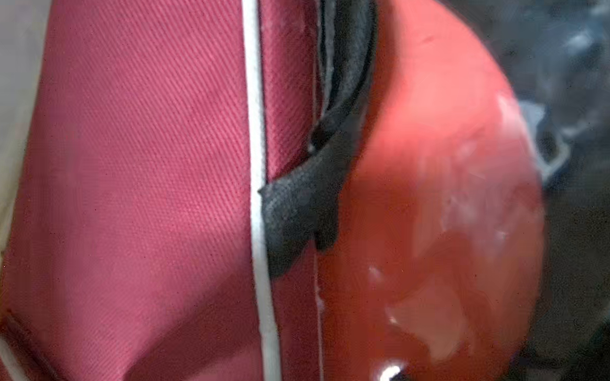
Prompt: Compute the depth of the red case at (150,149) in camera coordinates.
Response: about 8.5 centimeters

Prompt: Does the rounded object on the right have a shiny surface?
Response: Yes, its surface is glossy and shows reflections.

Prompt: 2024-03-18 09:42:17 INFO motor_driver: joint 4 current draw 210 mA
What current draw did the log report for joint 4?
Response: The log reported a current draw of 210 mA for joint 4.

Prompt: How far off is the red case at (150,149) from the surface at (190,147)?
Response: about 1.2 centimeters

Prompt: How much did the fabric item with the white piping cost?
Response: I can't tell its price from the photo.

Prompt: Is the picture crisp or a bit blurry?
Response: It is a bit blurry, with soft edges and little fine detail.

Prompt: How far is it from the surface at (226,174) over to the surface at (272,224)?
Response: about 1.5 centimeters

